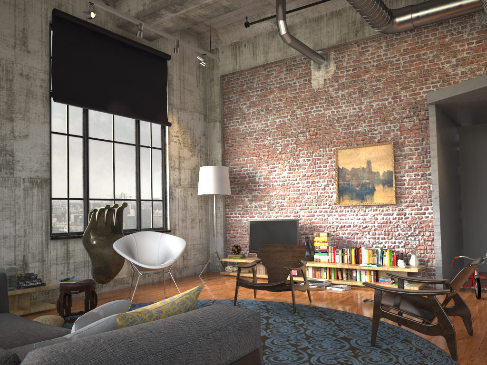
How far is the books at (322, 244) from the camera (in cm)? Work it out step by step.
Opposite edges: (314, 244), (331, 244)
Real span ≈ 31.3 cm
Span in pixels = 331 - 314 = 17 px
Focal length ≈ 420 px
Distance = focal length * real span / span in pixels = 420 * 31.3 / 17 = 773.3 cm
